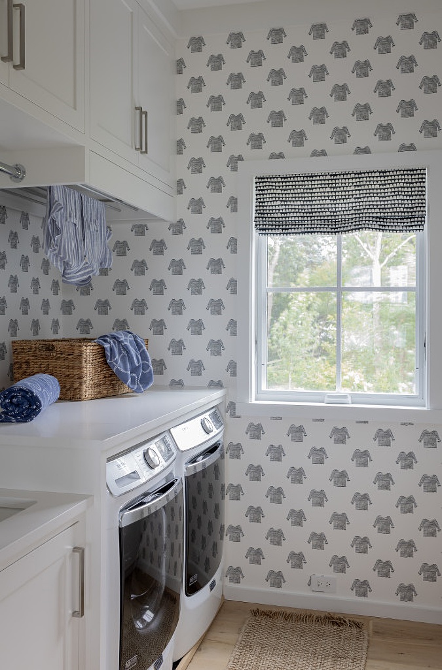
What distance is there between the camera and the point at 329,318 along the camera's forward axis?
108 inches

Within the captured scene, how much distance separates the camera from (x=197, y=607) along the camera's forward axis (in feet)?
7.56

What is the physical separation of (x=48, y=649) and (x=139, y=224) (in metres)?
1.91

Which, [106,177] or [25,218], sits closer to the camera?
[106,177]

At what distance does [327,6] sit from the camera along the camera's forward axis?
262 cm

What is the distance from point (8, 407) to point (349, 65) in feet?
6.49

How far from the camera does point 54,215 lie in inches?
83.0

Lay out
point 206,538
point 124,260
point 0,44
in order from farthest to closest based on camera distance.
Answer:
1. point 124,260
2. point 206,538
3. point 0,44

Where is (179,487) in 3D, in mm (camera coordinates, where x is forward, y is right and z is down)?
(2041, -137, 506)

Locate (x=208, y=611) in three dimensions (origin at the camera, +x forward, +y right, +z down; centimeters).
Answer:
(246, -5, 110)

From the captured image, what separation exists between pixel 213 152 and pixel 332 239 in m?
0.66

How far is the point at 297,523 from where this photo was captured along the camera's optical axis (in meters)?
2.71

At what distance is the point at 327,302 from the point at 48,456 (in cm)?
156

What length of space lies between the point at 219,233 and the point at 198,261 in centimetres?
16

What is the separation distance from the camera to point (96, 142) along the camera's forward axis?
77.9 inches

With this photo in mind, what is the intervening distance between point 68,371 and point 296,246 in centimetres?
118

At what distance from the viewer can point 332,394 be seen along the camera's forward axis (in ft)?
8.89

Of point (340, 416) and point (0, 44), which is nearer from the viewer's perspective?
point (0, 44)

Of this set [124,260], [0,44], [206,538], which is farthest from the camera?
[124,260]

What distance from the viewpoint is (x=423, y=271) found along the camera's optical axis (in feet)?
8.66

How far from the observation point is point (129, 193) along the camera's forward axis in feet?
7.37

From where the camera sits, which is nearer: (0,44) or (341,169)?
(0,44)

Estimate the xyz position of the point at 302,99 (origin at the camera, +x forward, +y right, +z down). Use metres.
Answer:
(2.67, 0.35, -1.02)
